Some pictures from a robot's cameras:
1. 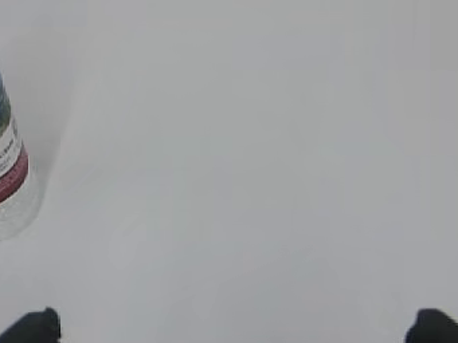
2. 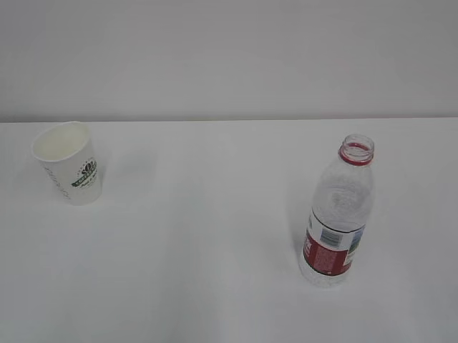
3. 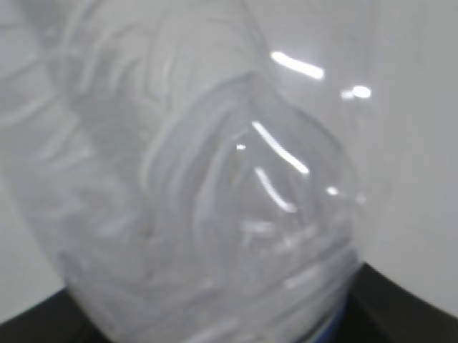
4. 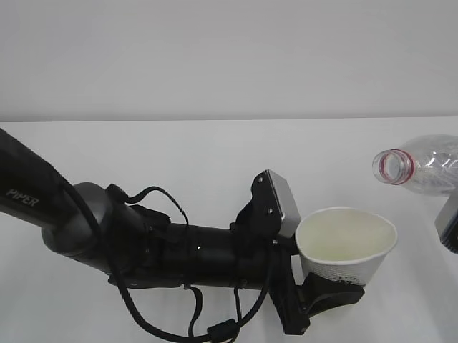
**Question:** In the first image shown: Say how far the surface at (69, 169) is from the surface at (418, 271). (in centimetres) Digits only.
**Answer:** 23.0

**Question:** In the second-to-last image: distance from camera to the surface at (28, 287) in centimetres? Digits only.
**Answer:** 23.7

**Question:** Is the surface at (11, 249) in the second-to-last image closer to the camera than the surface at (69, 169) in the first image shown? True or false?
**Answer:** True.

